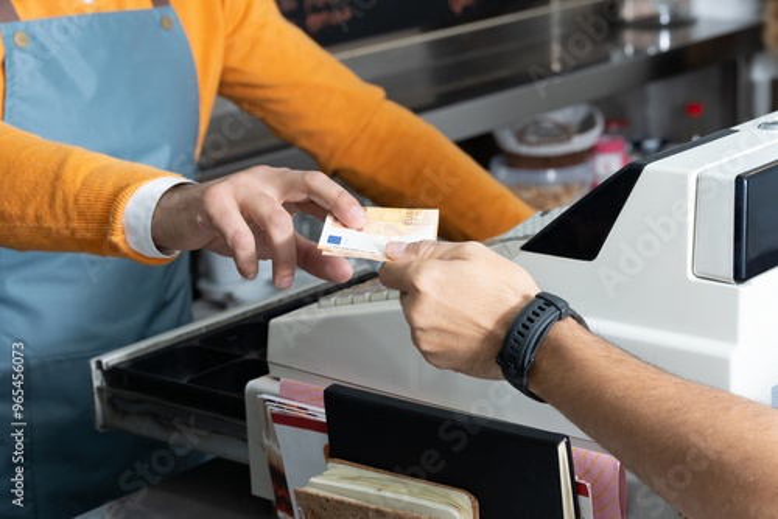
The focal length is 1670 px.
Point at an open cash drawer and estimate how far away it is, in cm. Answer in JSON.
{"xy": [196, 375], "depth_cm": 147.5}
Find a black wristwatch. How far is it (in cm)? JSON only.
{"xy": [531, 337], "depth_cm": 121.0}
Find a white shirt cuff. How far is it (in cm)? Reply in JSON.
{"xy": [143, 216], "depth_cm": 134.1}
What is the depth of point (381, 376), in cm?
136.7
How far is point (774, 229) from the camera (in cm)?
122.1
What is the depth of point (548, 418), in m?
1.29
